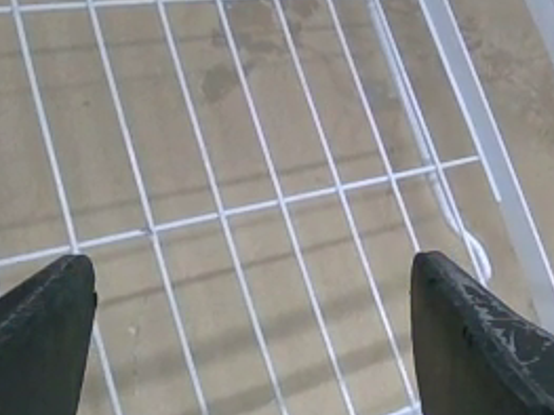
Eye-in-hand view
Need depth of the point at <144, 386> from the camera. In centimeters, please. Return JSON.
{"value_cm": 30.1}
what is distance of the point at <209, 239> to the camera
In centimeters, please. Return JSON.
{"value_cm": 33.1}
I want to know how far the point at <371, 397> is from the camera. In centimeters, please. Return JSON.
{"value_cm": 34.5}
